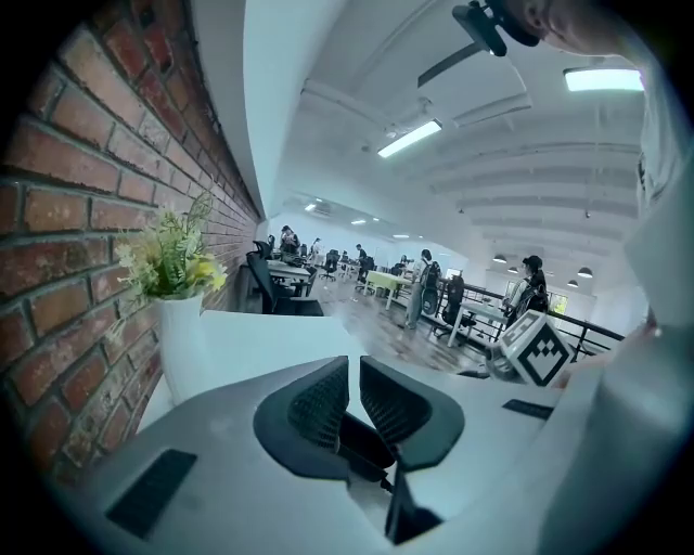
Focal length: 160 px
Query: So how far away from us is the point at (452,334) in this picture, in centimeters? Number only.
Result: 223.8
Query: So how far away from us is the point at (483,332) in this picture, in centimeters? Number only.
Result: 250.9
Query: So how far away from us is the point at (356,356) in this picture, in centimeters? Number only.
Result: 53.4
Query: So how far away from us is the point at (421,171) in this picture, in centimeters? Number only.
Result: 322.6
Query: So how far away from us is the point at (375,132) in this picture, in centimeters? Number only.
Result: 212.0
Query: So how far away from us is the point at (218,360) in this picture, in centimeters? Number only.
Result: 33.5
